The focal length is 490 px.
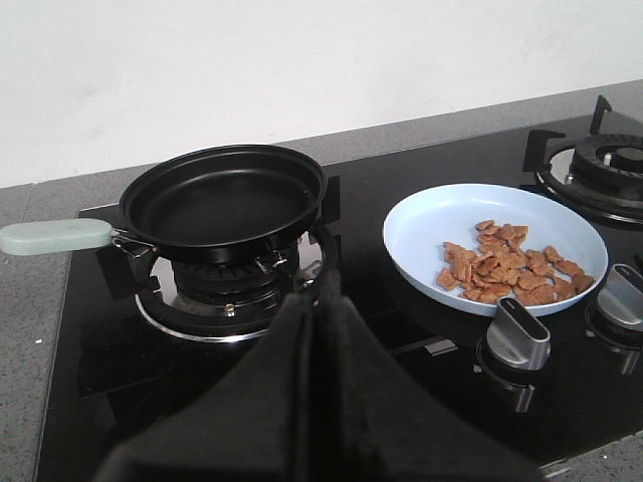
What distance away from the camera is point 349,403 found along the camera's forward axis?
7.0 centimetres

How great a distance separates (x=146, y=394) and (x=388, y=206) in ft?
0.989

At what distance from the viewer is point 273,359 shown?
79mm

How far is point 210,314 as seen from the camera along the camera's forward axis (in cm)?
38.3

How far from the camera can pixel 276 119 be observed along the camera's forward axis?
675 millimetres

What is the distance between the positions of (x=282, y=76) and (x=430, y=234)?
12.09 inches

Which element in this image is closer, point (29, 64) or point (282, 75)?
point (29, 64)

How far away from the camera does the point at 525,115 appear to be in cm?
72.9

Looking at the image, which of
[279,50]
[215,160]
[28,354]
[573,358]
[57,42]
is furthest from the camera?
[279,50]

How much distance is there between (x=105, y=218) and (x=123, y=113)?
14.5cm

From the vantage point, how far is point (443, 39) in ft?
2.276

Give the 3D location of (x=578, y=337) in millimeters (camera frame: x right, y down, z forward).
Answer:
(186, 85, 363)

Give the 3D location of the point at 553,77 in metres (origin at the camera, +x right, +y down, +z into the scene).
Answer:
(0.366, -0.227, 0.793)

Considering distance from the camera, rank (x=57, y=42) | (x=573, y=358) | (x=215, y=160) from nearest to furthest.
(x=573, y=358), (x=215, y=160), (x=57, y=42)

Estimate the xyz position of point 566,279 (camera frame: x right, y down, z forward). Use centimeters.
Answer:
(20.1, 4.8, 41.2)

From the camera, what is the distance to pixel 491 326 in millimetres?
352

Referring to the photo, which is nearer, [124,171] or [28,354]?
[28,354]

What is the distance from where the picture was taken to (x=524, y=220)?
477 millimetres

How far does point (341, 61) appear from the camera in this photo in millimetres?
662

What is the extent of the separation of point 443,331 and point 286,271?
0.418ft

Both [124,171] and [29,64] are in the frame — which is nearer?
[29,64]

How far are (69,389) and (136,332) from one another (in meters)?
0.059

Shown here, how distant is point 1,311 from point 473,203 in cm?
44.1
